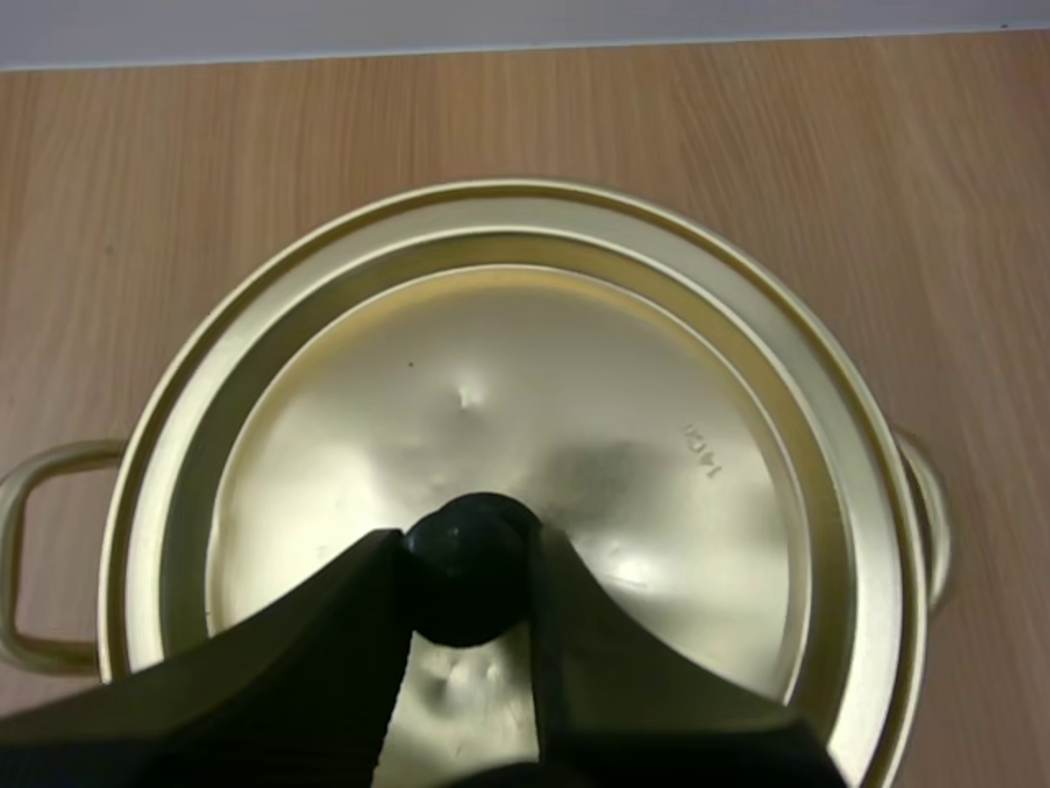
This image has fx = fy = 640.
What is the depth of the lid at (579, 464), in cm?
15.4
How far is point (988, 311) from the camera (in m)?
0.248
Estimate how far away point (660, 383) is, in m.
0.158
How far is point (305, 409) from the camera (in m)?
0.162
